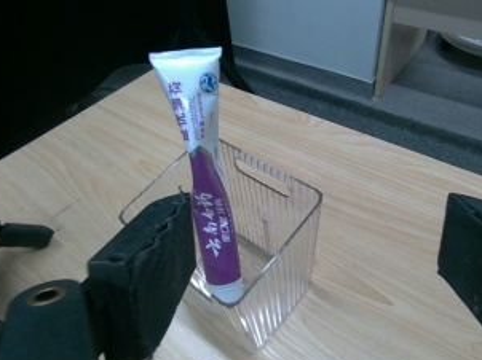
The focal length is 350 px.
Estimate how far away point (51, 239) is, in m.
0.352
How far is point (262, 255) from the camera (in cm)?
32.3
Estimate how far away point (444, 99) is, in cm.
142.7
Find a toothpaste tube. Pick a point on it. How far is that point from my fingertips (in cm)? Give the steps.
Where the fingertips would meet: at (315, 211), depth ≈ 11.2 cm
Toothpaste tube: at (185, 67), depth ≈ 21.9 cm
Forward = object depth - fingertip depth = 21.9 - 11.2 = 10.7 cm
Right of the fingertips ≈ -7.4 cm
Down from the fingertips ≈ -8.5 cm
Distance = √(forward² + right² + down²) = √(10.7² + (-7.4)² + (-8.5)²) = 15.5 cm
